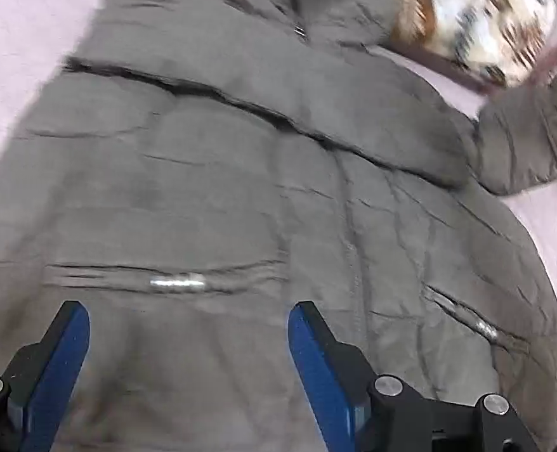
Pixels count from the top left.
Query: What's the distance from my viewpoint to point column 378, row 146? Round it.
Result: About 0.36 m.
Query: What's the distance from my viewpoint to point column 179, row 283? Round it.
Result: About 0.21 m.
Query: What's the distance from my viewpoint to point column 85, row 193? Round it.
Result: About 0.22 m.
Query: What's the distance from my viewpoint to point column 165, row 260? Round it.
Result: About 0.21 m.
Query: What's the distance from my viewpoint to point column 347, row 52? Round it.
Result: About 0.51 m.
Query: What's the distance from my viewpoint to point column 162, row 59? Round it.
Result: About 0.29 m.
